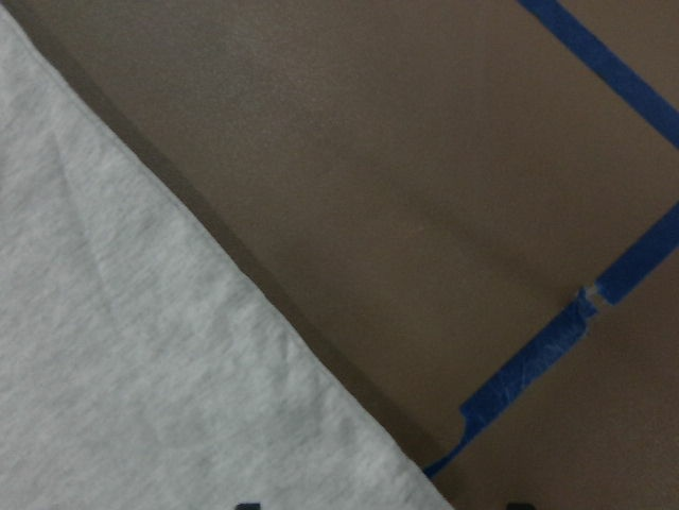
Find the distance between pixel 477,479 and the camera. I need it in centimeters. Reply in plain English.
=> Pixel 477,479 lies at roughly 15.6 cm from the camera.
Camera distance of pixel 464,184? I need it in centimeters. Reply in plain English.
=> Seen from the camera, pixel 464,184 lies at a depth of 17.0 cm.
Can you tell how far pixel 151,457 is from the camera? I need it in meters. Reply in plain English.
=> From the viewpoint of this photo, pixel 151,457 is 0.163 m away.
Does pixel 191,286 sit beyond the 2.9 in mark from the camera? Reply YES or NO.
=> YES
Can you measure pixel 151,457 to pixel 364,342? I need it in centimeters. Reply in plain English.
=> Going straight from pixel 151,457 to pixel 364,342 covers 8.1 cm.
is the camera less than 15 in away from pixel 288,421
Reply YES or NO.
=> YES
